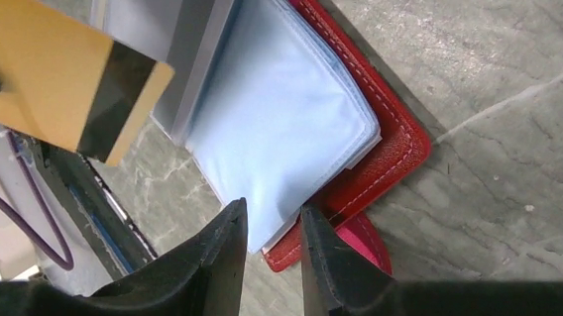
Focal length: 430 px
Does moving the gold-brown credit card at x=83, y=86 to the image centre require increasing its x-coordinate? yes
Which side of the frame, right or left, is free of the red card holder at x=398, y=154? left
